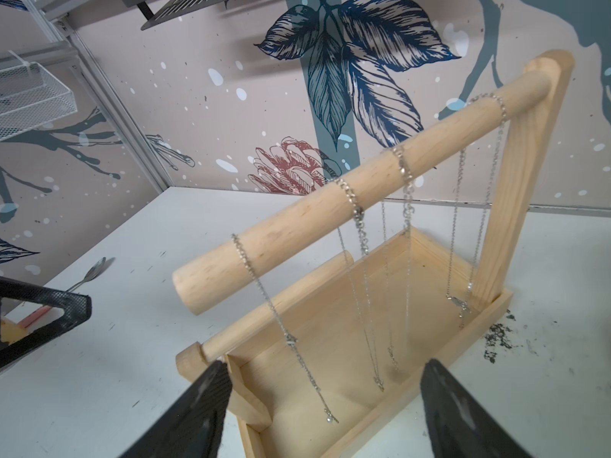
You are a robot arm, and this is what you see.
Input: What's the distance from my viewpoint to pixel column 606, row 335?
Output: 24.2 cm
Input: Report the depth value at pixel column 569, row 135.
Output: 33.5 cm
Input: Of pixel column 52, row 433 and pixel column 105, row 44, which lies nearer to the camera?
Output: pixel column 52, row 433
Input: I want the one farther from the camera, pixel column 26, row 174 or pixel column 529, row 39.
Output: pixel column 26, row 174
